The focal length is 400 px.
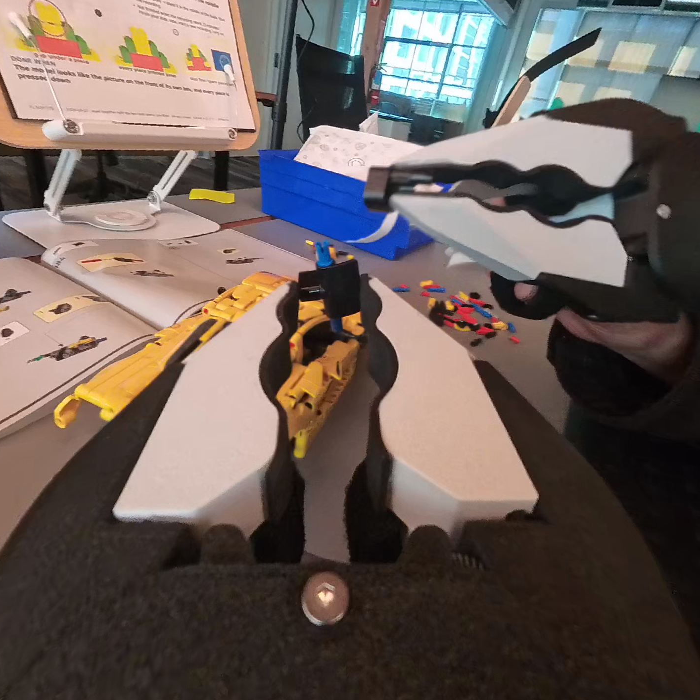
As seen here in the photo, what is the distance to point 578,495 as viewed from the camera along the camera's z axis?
0.228 feet

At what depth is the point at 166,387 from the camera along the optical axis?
8.6 cm

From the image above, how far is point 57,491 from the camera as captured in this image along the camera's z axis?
66mm

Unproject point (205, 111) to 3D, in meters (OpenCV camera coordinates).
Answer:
(-0.179, -0.294, 0.460)

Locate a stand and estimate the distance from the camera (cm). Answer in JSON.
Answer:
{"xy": [116, 217], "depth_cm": 50.6}

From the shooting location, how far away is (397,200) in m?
0.144

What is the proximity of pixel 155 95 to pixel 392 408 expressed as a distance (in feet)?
1.614

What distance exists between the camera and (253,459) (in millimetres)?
72

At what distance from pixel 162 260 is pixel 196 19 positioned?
11.86 inches

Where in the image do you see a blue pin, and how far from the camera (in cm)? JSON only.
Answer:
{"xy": [324, 253], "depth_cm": 14.3}

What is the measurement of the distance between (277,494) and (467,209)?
0.386 ft

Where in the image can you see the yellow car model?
[179, 352]

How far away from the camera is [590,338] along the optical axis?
0.237 m

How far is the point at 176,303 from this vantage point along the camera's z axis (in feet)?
1.088

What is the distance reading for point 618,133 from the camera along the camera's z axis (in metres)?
0.159

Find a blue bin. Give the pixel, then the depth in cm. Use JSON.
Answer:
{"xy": [323, 201], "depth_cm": 60.5}

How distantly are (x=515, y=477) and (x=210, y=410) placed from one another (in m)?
0.058

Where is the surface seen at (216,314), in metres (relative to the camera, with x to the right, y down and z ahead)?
(-0.087, -0.025, 0.254)

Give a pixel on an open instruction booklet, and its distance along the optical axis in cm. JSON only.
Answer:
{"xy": [15, 334], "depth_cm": 27.7}
